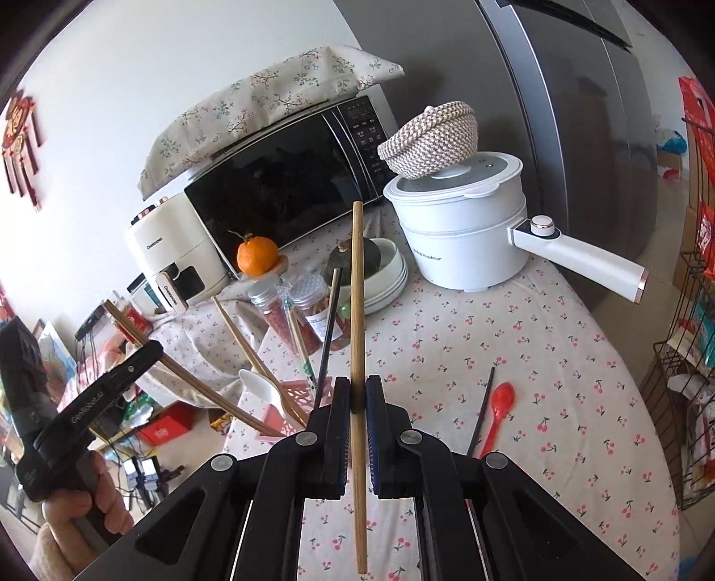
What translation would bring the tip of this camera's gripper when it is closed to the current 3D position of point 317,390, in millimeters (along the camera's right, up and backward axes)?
(-41, -37, -128)

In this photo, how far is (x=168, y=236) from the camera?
52.9cm

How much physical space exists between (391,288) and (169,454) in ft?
3.59

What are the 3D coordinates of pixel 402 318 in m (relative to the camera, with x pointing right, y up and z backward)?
(0.070, -0.008, -0.448)

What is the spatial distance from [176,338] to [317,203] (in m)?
0.50

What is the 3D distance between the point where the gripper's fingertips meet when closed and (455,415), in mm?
210

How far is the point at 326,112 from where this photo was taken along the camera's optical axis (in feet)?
1.48

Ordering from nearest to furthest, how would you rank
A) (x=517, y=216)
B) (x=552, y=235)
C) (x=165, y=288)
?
(x=552, y=235), (x=517, y=216), (x=165, y=288)

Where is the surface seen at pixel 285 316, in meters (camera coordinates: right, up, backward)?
(-0.115, -0.004, -0.417)

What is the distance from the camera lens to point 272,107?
0.41 metres

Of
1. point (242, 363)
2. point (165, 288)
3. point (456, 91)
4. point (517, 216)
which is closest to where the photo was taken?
point (517, 216)

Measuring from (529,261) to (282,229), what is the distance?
1.645ft

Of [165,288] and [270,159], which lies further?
[165,288]

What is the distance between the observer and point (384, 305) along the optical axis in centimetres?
47.0

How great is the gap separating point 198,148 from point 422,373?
1.831 ft

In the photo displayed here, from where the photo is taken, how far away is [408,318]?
0.44 meters

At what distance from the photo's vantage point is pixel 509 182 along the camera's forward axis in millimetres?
296

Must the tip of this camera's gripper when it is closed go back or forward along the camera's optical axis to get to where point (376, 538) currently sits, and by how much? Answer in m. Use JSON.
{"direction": "forward", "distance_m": 0.082}

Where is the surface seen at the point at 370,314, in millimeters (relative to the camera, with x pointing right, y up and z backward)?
(19, 0, -486)

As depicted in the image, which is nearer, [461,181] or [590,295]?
[461,181]

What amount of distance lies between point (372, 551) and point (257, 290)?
378 mm

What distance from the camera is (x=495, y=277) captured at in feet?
1.27

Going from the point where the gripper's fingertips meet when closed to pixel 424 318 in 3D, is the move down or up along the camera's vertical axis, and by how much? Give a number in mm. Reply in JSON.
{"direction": "up", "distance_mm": 30}

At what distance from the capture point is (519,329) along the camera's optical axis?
334 mm

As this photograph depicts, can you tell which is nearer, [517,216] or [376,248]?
[517,216]

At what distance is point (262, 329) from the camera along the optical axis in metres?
0.66

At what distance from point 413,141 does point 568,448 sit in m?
0.43
